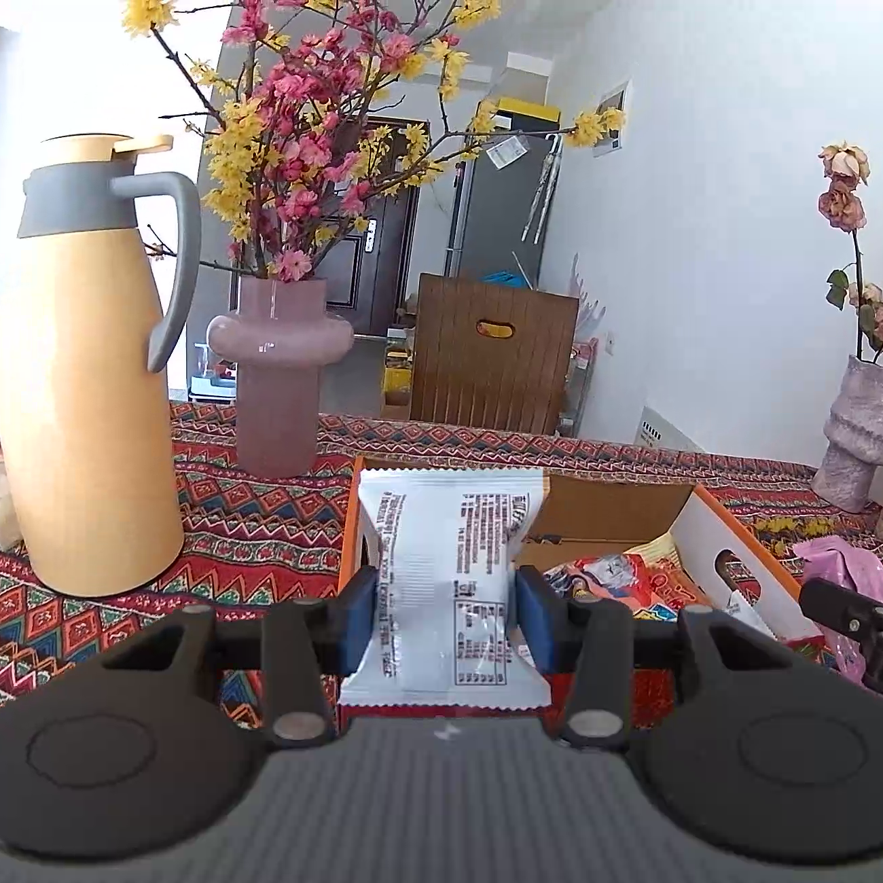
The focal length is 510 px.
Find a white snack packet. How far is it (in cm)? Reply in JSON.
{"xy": [449, 578], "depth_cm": 13.1}
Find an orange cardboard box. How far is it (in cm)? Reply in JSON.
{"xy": [738, 544], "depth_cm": 38.0}
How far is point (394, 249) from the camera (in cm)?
446.1
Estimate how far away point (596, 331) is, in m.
2.090
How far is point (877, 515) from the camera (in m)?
0.620
